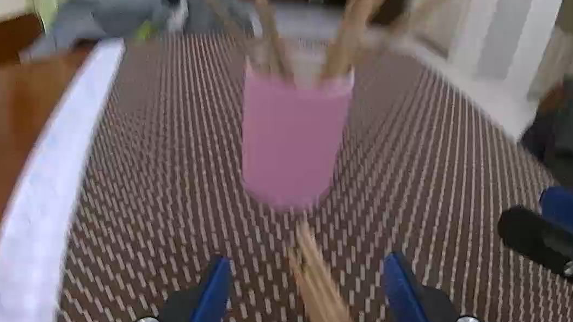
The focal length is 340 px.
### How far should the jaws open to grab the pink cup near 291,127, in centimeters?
~7.3 centimeters

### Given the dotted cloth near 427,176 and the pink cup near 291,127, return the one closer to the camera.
the pink cup

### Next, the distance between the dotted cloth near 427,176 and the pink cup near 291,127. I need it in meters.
~0.181 meters

